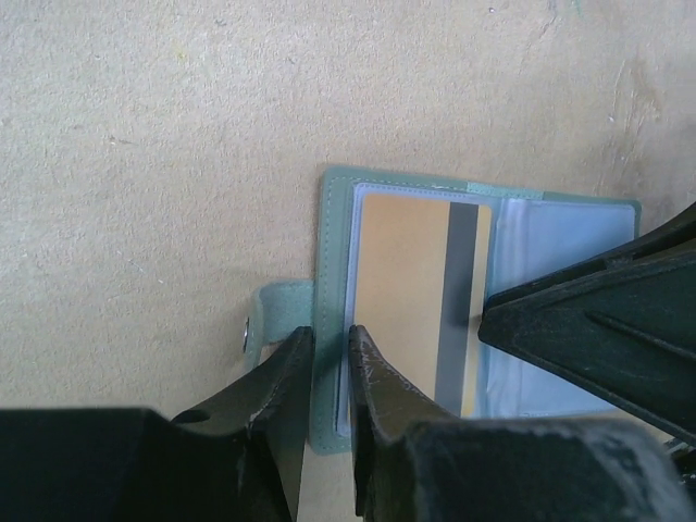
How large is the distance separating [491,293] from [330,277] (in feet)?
0.22

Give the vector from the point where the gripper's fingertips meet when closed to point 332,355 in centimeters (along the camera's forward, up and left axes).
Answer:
(0.3, -0.7, -0.1)

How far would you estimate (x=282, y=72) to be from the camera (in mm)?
143

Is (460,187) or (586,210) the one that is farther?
(586,210)

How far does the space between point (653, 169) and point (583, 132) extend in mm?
51

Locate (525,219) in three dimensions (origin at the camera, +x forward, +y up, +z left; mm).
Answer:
(176, 19, -72)

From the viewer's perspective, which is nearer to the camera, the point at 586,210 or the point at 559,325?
the point at 559,325

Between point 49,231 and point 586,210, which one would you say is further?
point 586,210

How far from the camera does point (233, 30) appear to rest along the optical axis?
136 millimetres

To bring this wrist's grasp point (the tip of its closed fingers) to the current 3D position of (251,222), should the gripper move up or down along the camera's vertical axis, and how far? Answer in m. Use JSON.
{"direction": "up", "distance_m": 0.039}

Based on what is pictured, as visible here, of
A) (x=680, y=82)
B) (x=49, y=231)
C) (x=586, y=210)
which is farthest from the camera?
(x=680, y=82)

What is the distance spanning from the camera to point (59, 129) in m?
0.12

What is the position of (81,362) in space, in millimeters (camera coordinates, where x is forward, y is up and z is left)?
(127, -30, 83)

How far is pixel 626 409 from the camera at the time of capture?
0.13 metres

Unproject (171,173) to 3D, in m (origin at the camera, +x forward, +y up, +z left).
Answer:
(0.133, 0.029, 0.057)

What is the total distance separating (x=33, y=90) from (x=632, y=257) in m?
0.20

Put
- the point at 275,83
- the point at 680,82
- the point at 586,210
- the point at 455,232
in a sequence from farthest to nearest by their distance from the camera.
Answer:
the point at 680,82 > the point at 586,210 > the point at 455,232 > the point at 275,83

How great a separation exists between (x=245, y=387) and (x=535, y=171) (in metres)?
0.16

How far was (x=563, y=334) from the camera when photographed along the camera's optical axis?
145 mm

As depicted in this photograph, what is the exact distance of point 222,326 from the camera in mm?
142

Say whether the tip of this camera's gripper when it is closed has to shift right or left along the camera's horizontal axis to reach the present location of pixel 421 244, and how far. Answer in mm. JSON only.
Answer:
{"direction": "right", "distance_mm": 34}

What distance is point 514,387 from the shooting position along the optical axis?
17.9cm

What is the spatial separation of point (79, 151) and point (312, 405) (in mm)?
110

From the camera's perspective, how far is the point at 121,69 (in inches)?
4.94

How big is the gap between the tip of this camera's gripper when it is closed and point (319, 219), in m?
0.04

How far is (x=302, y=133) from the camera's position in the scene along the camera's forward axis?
0.15 metres

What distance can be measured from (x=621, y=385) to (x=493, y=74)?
0.13 metres
